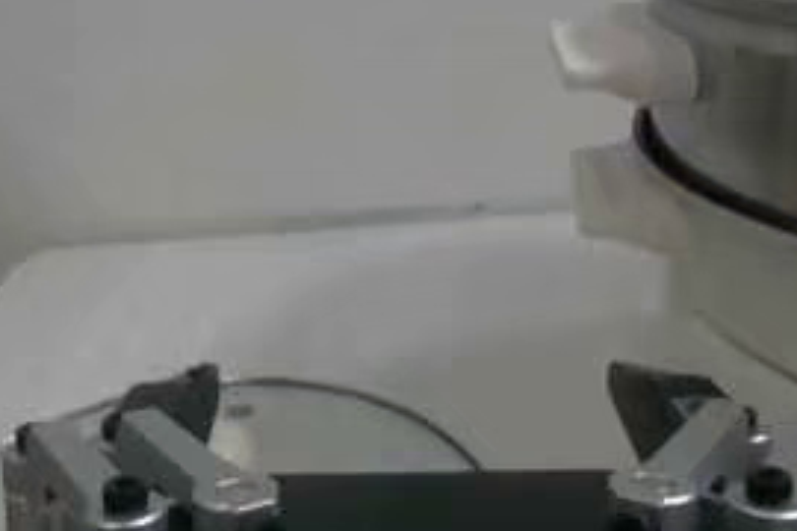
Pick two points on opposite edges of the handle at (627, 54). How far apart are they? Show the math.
Actual span ≈ 4.7 cm
Opposite edges: (556, 54), (695, 54)
Span in the image = 695 - 556 = 139 px
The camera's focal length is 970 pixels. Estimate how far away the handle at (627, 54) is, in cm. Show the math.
Distance = focal length × actual span / span in the image = 970 × 4.7 / 139 = 32.8 cm
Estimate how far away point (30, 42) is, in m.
0.69
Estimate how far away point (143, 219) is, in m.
0.73
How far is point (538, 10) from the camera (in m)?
0.66
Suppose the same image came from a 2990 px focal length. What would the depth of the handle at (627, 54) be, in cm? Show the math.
Distance = focal length × actual span / span in the image = 2990 × 4.7 / 139 = 101.1 cm
